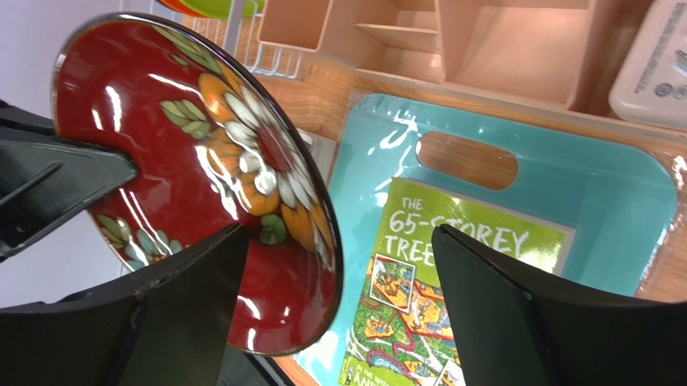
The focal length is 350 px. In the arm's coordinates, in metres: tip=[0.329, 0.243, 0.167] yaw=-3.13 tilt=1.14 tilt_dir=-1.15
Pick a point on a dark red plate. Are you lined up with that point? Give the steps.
Dark red plate: pixel (158, 98)
Spot straight below the gripper: (337, 231)
Error right in the image ~ -0.050 m
Error up in the image ~ 0.056 m
Image right, in the arm's axes = (cos(yaw), sin(yaw)) = (cos(-3.13), sin(-3.13)) = (-1.000, -0.012)
Image up, in the arm's axes = (-sin(yaw), cos(yaw)) = (0.012, -1.000)
Move = error right * image right + error up * image up = -0.050 * (-1.000, -0.012) + 0.056 * (0.012, -1.000) = (0.051, -0.055) m
Goal = tip + move = (0.329, 0.243) + (0.051, -0.055) = (0.380, 0.188) m
Length of the move = sqrt(0.051**2 + (-0.055)**2) = 0.075 m
Lined up (within 0.02 m)? 0.075 >= 0.02, so no
